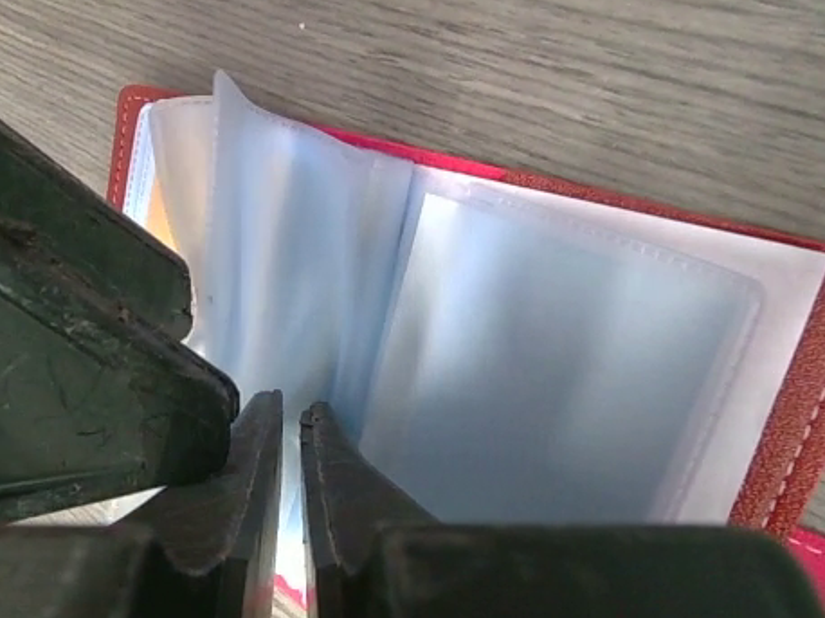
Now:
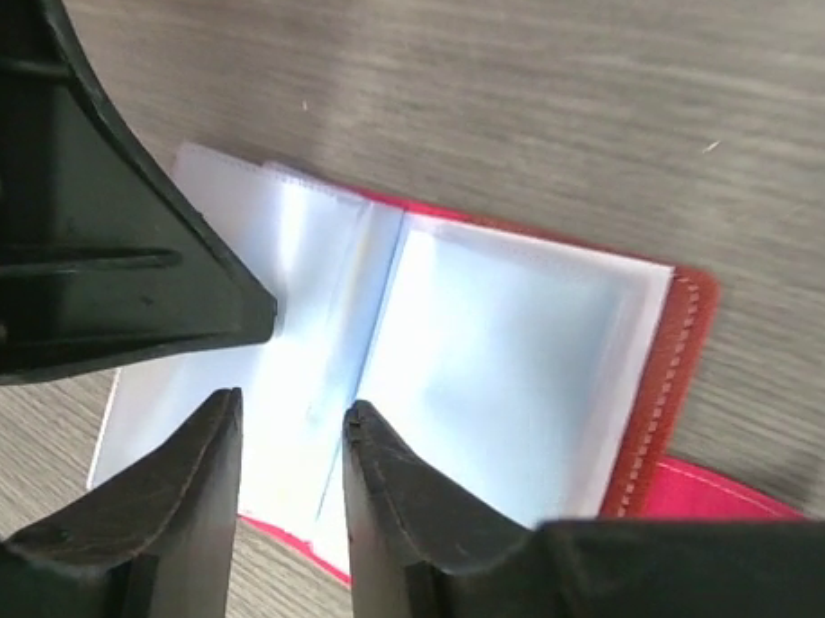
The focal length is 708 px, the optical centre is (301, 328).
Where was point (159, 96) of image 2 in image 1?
[119, 12]
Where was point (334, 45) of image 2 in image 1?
out of view
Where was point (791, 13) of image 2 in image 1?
out of view
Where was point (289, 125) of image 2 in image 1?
[280, 52]
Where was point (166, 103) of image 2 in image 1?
[128, 22]
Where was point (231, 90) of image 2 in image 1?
[206, 4]
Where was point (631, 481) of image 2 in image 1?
hidden
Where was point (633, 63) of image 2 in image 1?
out of view
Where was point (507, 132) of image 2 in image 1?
[589, 65]
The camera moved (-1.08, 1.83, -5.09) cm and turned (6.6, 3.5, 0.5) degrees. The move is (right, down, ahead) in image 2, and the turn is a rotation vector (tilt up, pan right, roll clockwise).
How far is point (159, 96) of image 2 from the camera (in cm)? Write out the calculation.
Match in image 1: (119, 12)
Lens distortion: small
Corrected for the turn = (119, 12) rotated by (-6.6, -3.5, -0.5) degrees = (79, 103)
Disparity in x = 79 − 159 = -80 px
Pixels from centre = 79 − 301 = -222 px
Depth = (focal length × move right − pixels from centre × move ahead) ÷ disparity = (708 × (-1.08) − (-222) × (-5.09)) ÷ (-80) = (-764.64 − 1129.98) ÷ (-80) = -1894.62 ÷ (-80) = 23.7 cm
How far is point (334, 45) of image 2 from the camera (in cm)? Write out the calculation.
Match in image 1: out of view, so can't triangulate
Depth ≈ 19.9 cm
